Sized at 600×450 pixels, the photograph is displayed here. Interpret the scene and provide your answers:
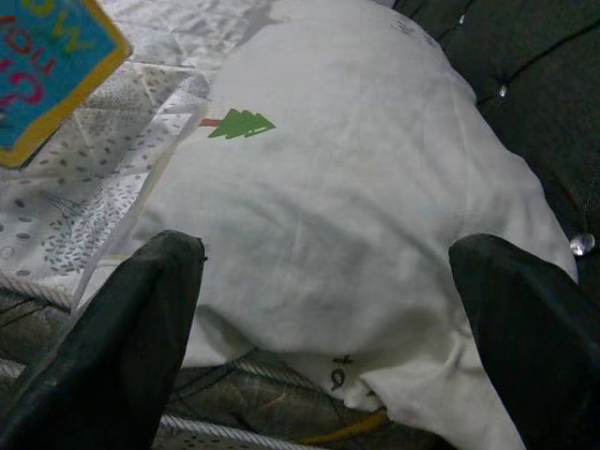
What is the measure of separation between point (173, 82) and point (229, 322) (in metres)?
0.392

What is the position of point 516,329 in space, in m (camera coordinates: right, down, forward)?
(0.043, 0.021, 0.075)

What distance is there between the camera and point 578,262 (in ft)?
0.928

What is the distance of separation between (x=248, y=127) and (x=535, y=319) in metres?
0.245

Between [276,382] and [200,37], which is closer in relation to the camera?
[276,382]

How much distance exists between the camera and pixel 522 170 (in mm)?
311

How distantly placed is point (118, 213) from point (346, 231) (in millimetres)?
218

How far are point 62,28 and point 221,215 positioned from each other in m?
0.233

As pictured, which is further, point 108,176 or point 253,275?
point 108,176

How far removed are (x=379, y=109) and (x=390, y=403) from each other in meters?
0.220

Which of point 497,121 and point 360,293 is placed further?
point 497,121

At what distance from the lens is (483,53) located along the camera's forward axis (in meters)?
0.540

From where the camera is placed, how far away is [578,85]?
350 mm

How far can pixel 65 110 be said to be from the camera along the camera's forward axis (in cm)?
34.2

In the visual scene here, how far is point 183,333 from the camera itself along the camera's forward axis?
8.8 cm

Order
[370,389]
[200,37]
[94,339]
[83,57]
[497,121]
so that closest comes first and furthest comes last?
[94,339] < [370,389] < [83,57] < [497,121] < [200,37]

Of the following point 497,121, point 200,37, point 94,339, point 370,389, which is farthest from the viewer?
point 200,37

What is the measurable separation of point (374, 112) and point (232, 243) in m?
0.148

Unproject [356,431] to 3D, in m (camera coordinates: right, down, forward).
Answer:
(0.046, 0.168, 0.306)

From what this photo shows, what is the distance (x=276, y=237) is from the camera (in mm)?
251

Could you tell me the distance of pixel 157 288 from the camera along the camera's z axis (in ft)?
0.230

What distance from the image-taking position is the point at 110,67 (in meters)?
0.366

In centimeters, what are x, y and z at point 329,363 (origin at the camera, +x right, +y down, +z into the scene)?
(2.2, 10.2, 27.4)
